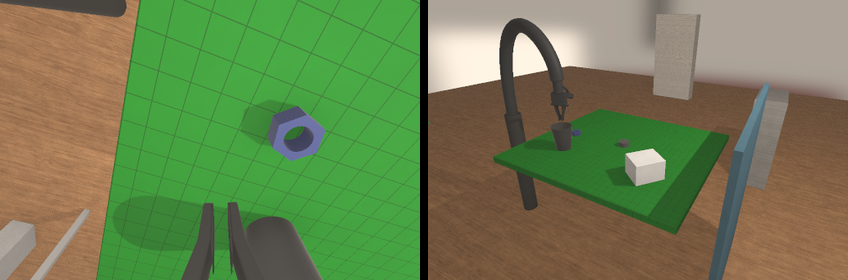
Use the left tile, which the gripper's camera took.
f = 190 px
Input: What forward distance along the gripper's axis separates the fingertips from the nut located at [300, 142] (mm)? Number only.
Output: 67
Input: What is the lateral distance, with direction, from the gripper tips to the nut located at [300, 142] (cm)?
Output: 7.3 right
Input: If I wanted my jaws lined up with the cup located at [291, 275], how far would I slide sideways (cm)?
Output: 6.2 right
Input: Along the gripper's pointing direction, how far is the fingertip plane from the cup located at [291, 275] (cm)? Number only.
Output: 0.9
